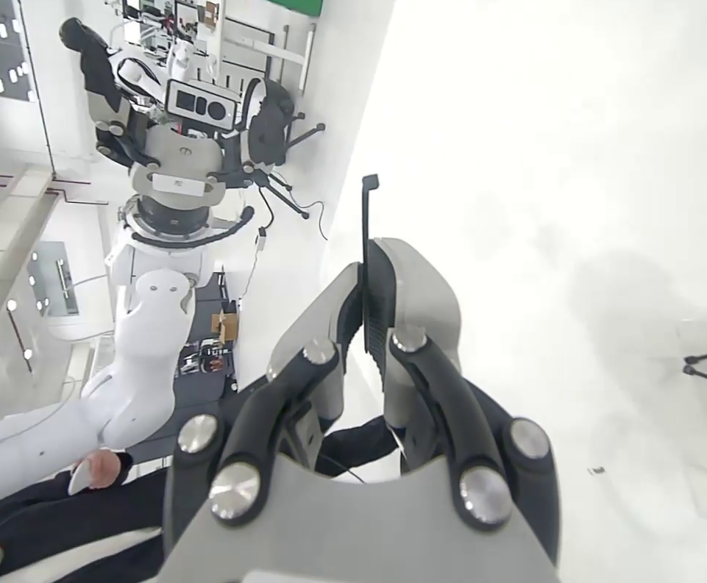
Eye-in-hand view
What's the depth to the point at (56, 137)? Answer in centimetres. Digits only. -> 503.0
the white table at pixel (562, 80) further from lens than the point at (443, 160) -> no
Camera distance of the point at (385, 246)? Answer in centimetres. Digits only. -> 11.6
